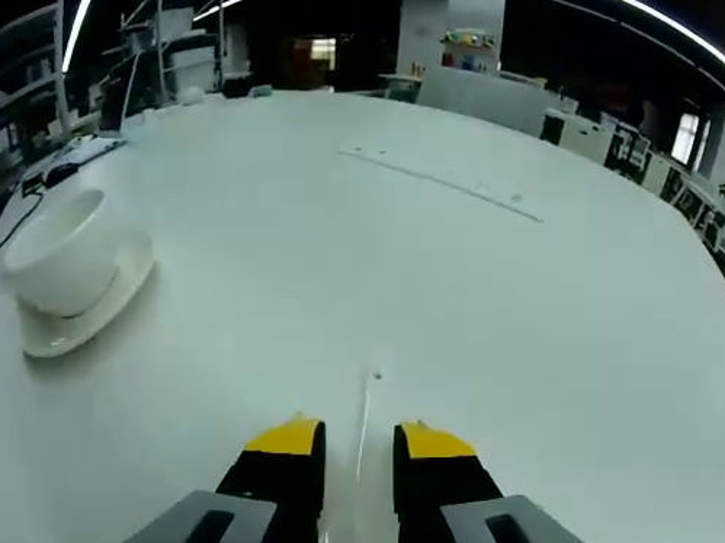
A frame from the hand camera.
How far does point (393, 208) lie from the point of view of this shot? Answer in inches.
11.5 in
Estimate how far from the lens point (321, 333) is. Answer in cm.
17.3 cm
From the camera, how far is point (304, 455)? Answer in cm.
8.2 cm
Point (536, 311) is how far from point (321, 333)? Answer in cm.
15.0 cm
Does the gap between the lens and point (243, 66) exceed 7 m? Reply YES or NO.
NO
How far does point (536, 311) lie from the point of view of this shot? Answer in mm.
194 mm
